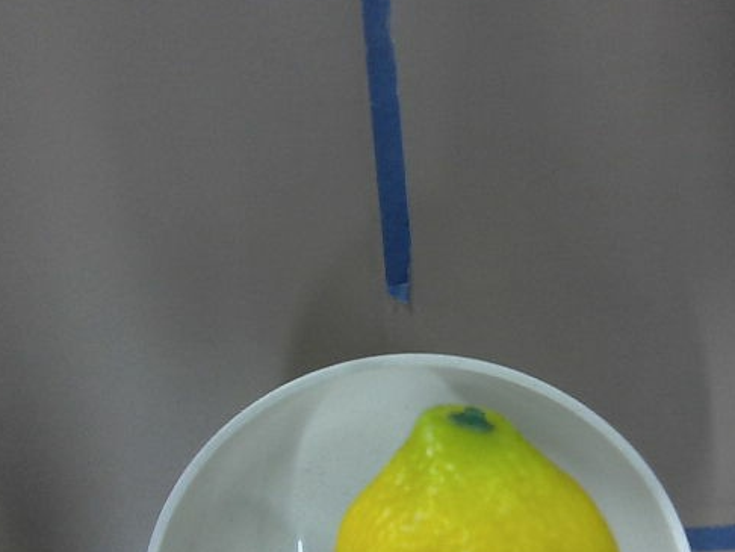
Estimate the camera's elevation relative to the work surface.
250mm
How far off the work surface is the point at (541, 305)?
0mm
